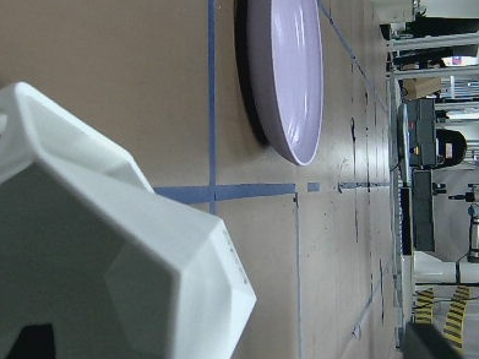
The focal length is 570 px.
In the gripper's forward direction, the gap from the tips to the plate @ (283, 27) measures 37 cm.
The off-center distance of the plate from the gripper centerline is 8 cm right.
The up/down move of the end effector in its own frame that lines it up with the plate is 11 cm up.
